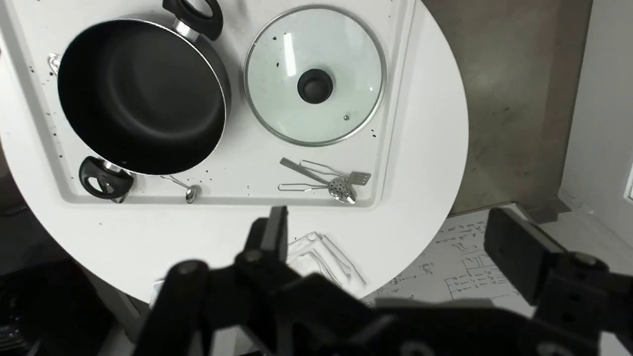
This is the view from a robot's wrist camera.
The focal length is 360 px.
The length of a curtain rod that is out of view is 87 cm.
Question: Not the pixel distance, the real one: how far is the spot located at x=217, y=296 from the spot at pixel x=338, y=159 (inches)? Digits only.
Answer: 24.3

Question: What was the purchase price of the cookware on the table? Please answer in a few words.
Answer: The photo cannot show that.

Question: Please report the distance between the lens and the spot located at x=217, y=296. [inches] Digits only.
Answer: 4.2

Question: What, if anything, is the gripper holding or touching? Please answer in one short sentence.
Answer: The gripper does not appear to be holding or touching anything.

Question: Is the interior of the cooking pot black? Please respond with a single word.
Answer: Yes

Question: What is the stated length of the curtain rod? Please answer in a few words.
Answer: 87 cm

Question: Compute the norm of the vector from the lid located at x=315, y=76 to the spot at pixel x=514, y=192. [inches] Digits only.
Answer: 50.9

